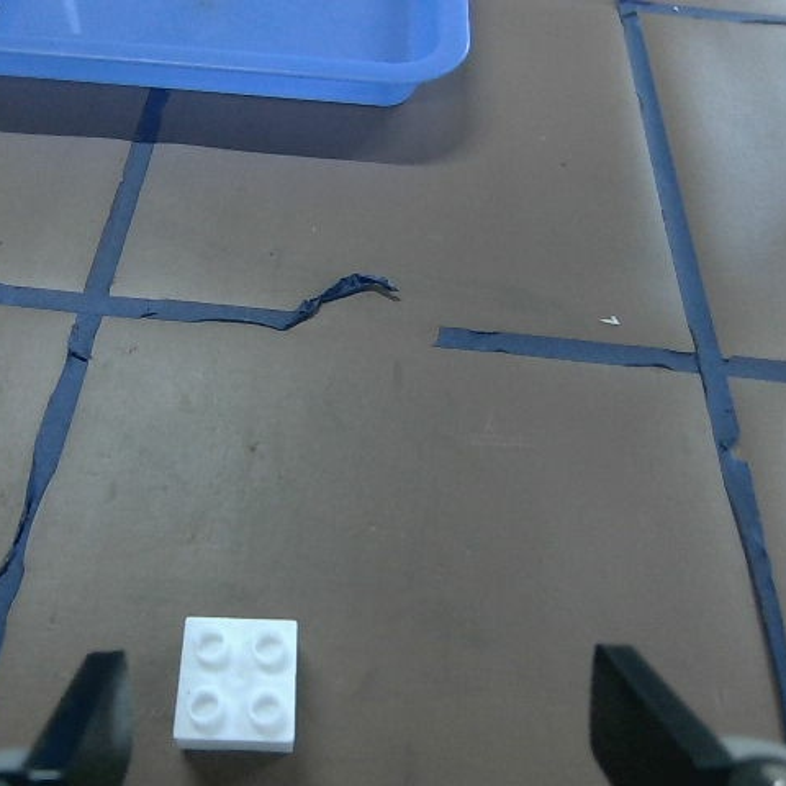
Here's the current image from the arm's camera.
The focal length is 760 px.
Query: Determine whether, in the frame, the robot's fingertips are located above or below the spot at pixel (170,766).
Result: above
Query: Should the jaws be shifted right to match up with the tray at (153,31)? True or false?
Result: false
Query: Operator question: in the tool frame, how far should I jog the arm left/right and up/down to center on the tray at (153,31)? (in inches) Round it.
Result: 3 left, 9 up
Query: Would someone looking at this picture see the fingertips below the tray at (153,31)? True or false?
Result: true
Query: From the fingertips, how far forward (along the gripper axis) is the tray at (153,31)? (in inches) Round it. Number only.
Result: 10
